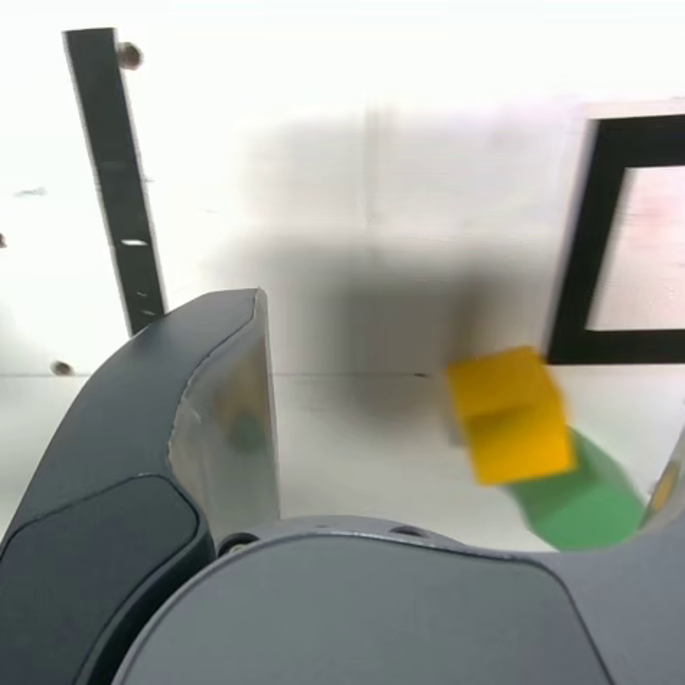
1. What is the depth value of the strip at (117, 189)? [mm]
about 231mm
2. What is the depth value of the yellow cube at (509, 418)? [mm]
about 231mm
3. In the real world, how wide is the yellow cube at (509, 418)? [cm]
about 4cm
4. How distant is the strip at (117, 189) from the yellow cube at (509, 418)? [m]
about 0.19m
